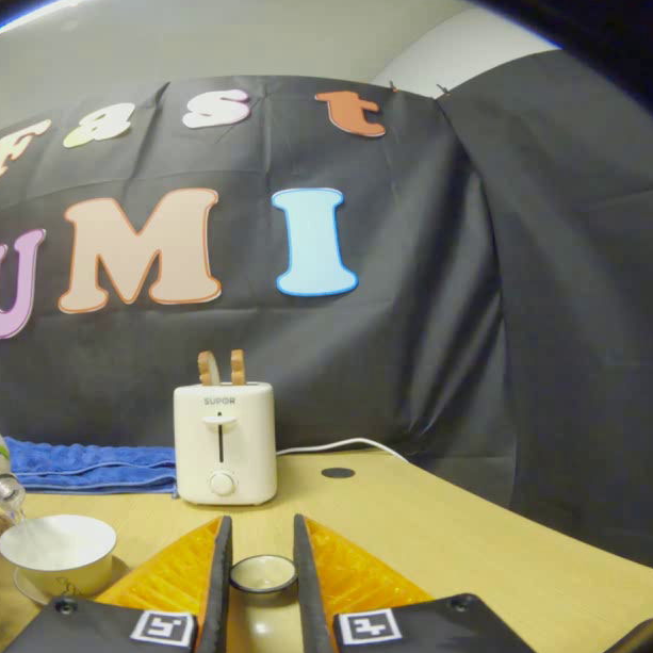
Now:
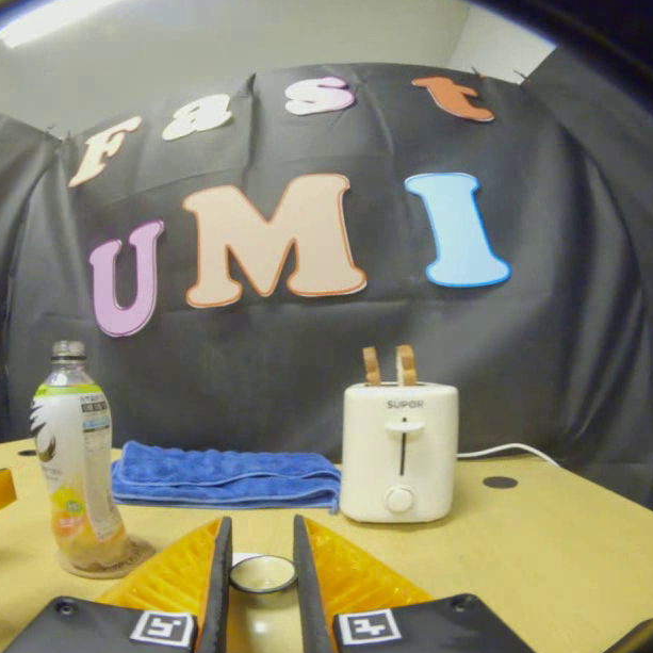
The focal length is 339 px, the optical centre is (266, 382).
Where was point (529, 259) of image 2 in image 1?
[379, 269]
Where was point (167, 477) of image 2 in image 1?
[35, 468]
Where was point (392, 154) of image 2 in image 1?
[267, 170]
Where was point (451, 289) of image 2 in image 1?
[299, 297]
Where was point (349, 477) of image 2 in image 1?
[181, 465]
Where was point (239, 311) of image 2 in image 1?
[104, 317]
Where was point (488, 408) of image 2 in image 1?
[330, 406]
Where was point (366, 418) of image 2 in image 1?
[191, 413]
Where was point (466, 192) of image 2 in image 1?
[328, 206]
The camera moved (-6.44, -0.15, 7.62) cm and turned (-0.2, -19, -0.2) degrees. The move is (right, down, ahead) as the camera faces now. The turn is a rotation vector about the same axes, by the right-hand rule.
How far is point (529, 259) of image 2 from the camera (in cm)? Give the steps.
Same point in image 1: (379, 269)
Lens distortion: too large to triangulate
Depth ≈ 49.7 cm
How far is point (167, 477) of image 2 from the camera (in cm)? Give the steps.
Same point in image 1: (35, 468)
Lens distortion: too large to triangulate
Depth ≈ 45.6 cm
